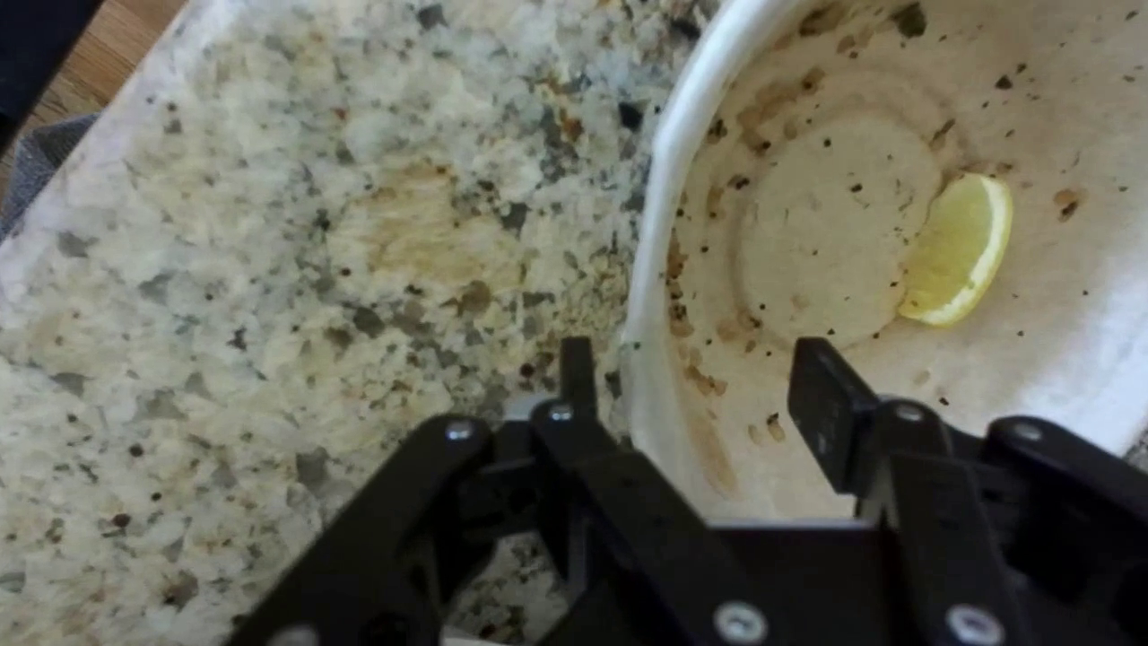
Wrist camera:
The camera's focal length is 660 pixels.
real length of the lemon wedge (mm)	53
